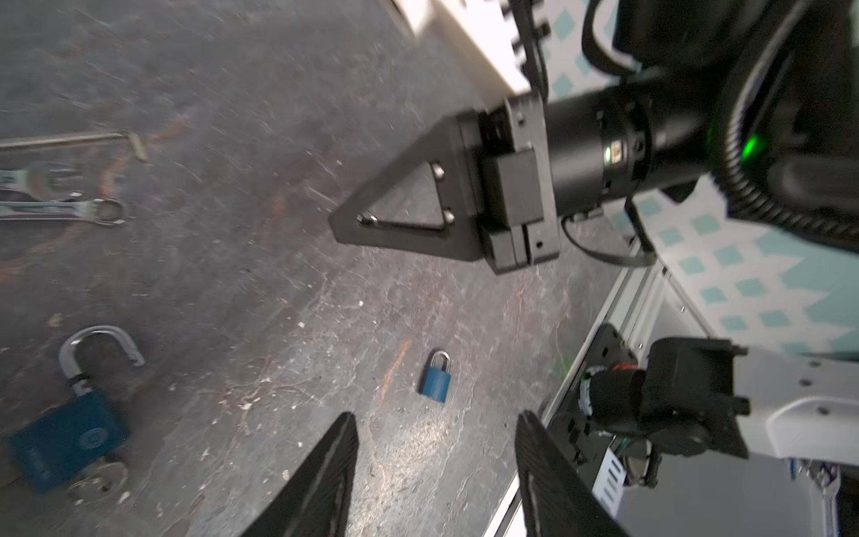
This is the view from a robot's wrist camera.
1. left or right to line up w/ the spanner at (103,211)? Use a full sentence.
To grasp the spanner at (103,211), the jaws have to slide left.
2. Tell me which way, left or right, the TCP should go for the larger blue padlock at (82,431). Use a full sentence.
Relative to my fingers, the larger blue padlock at (82,431) is on my left.
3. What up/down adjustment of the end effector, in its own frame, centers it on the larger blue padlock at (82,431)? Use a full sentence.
The up/down offset of the larger blue padlock at (82,431) from the tool axis, in gripper coordinates, is 73 mm down.
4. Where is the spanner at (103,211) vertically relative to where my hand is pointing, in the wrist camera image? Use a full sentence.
In the wrist camera image, the vertical offset of the spanner at (103,211) from the gripper's pointing line is 20 mm up.
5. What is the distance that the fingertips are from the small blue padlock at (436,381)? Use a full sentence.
Measured at the fingertips, my distance to the small blue padlock at (436,381) is 193 mm.
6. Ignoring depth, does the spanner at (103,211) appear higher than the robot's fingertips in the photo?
Yes.
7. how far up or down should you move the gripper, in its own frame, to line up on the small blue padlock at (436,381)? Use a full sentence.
For the arm to point straight at the small blue padlock at (436,381), its up/down shift in the tool frame is 132 mm down.
